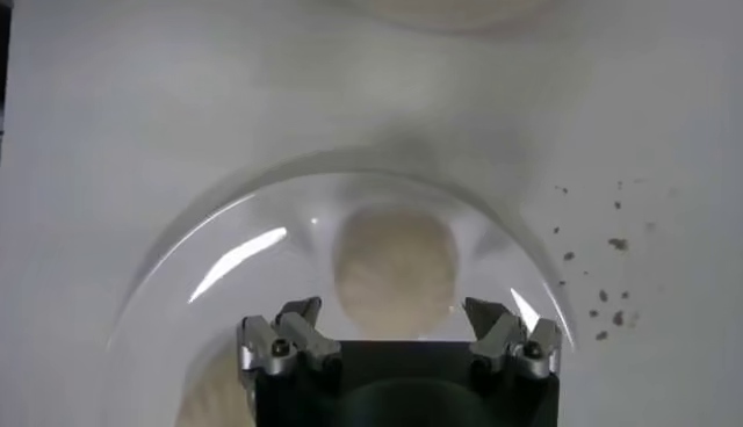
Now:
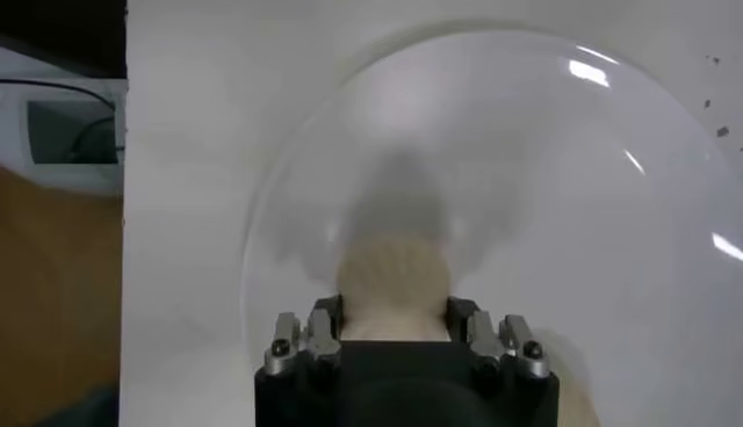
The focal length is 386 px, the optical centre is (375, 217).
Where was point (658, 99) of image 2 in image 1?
[504, 231]
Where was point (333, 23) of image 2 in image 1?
[205, 149]
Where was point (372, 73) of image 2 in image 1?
[232, 206]
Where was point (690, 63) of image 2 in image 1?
[543, 190]
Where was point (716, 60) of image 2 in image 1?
[565, 191]
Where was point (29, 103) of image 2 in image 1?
out of view
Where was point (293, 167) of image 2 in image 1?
[153, 294]
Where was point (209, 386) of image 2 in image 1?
out of view
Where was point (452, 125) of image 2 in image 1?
[312, 251]
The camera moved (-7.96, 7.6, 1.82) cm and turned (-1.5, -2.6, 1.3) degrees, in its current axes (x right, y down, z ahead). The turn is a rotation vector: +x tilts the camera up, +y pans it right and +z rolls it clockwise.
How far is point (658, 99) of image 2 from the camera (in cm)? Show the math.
In image 1: (504, 231)
Lens distortion: small
Without the rotation = (504, 231) rotated by (1.5, 2.6, -1.3) degrees = (524, 218)
Disparity in x = 524 - 658 = -134 px
Pixels from centre = 524 - 375 = 149 px
Depth = (focal length × move right - pixels from centre × move ahead) / disparity = (386 × (-7.96) - 149 × 1.82) / (-134) = (-3072.56 - 271.18) / (-134) = -3343.74 / (-134) = 25.0 cm
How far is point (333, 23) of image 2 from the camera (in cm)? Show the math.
In image 1: (205, 149)
Lens distortion: small
Without the rotation = (205, 149) rotated by (1.5, 2.6, -1.3) degrees = (223, 144)
Disparity in y = 144 - 23 = 121 px
Pixels from centre = 144 - 217 = -73 px
Depth = (focal length × move down - pixels from centre × move ahead) / disparity = (386 × 7.6 - (-73) × 1.82) / 121 = (2933.6 - (-132.86)) / 121 = 3066.46 / 121 = 25.3 cm
